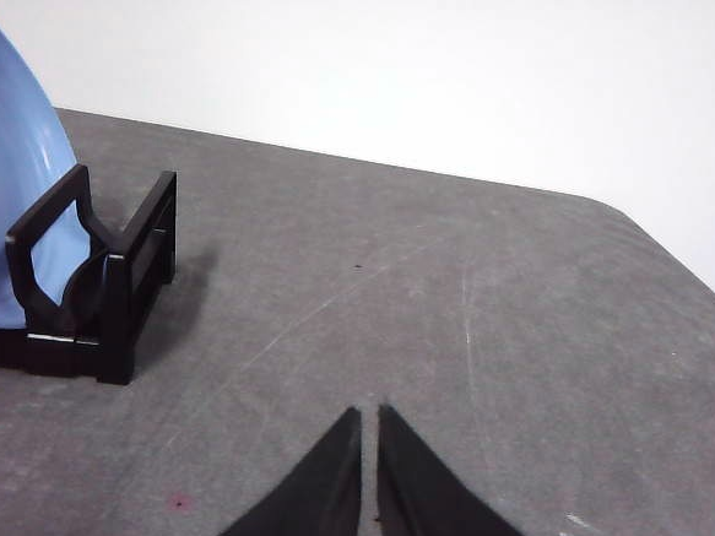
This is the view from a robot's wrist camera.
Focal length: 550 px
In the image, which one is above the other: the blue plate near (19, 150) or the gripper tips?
the blue plate near (19, 150)
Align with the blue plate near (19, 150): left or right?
left
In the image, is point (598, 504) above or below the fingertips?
below
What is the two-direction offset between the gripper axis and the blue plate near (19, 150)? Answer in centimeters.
left by 22.0 cm; up by 2.9 cm
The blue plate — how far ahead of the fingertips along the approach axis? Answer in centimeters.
approx. 25.5 cm
